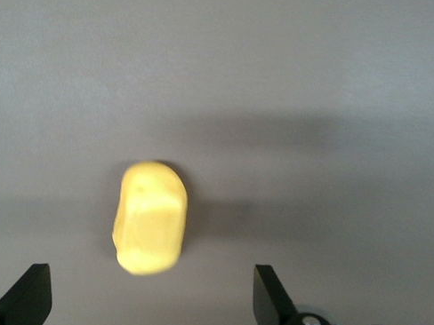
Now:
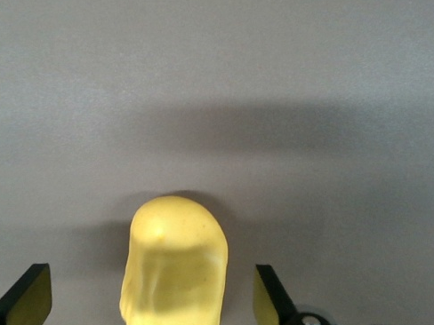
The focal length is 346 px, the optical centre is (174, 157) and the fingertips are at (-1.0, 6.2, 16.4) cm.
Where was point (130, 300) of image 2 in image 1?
[120, 230]
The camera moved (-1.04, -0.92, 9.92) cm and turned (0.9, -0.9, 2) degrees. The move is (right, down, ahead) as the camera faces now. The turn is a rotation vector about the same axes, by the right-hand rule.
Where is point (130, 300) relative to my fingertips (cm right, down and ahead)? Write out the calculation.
In image 1: (120, 230)
Lens distortion: small
Without the rotation = (120, 230) rotated by (-0.9, 0.9, -2) degrees = (128, 237)
Shift in y = 237 − 300 = -63 px
Pixels from centre = 237 − 157 = 80 px
Depth = (focal length × move down − pixels from centre × move ahead) / shift = (346 × (-0.92) − 80 × 9.92) / (-63) = (-318.32 − 793.6) / (-63) = -1111.92 / (-63) = 17.6 cm
Right of the camera = (x − centre x) × depth / focal length = (130 − 174) × 17.6 / 346 = -2.2 cm
Down from the camera = (y − centre y) × depth / focal length = (300 − 157) × 17.6 / 346 = 7.3 cm
From the fingertips = (right, down, depth) − fingertips = (-2.2, 7.3, 17.6) − (-1.0, 6.2, 16.4) = (-1.2, 1.1, 1.2) cm
Would closing now pinch that exact spot? maybe
